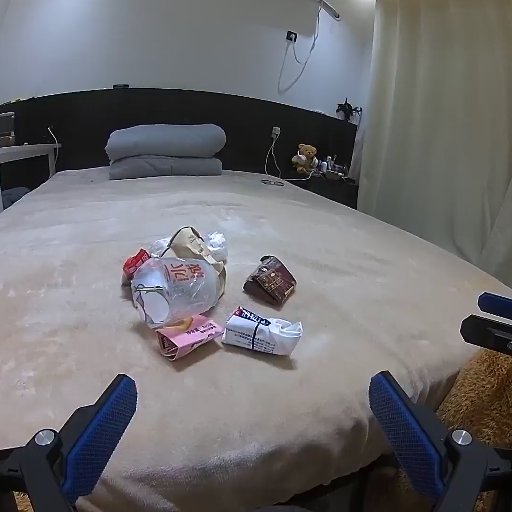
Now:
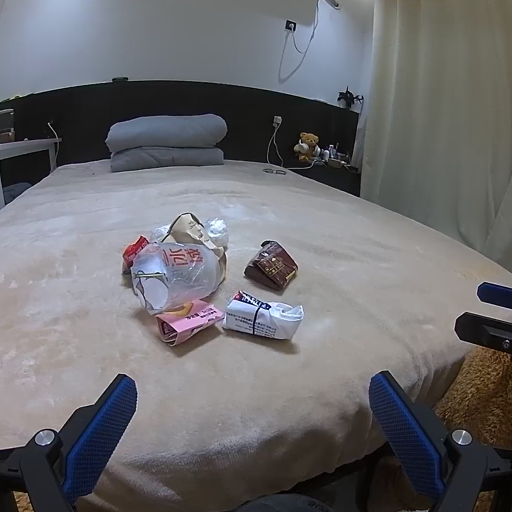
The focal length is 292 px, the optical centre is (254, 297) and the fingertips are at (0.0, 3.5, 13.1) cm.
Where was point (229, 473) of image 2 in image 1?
[227, 486]
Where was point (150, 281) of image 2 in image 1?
[150, 295]
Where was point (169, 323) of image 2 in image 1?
[169, 337]
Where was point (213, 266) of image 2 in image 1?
[213, 281]
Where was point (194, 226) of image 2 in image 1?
[194, 240]
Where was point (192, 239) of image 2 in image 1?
[193, 254]
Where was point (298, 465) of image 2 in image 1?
[295, 478]
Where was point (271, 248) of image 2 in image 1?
[270, 263]
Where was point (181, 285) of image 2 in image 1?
[182, 301]
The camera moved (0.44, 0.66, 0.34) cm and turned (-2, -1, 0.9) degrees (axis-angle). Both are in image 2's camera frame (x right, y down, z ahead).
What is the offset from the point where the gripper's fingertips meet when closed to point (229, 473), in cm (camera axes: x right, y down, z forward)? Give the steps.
In image 1: (227, 486)
Lens distortion: too large to triangulate
Depth ~ 22.3 cm
Right of the camera ~ -2.2 cm
Down from the camera ~ 15.5 cm
From the fingertips = (right, down, depth) - fingertips = (-2.2, 15.5, 22.3) - (0.0, 3.5, 13.1) = (-2.2, 12.0, 9.2) cm
Between the fingers? no
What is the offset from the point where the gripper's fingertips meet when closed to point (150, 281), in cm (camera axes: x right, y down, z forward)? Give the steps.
In image 1: (150, 295)
Lens distortion: small
Corrected for the turn = (150, 295) rotated by (2, 1, -0.9) degrees = (156, 286)
Shift in x = 156 - 150 = 6 px, too small to triangulate
Depth ~ 27.4 cm
Right of the camera ~ -10.2 cm
Down from the camera ~ -1.5 cm
From the fingertips = (right, down, depth) - fingertips = (-10.2, -1.5, 27.4) - (0.0, 3.5, 13.1) = (-10.2, -5.0, 14.3) cm
Between the fingers? no
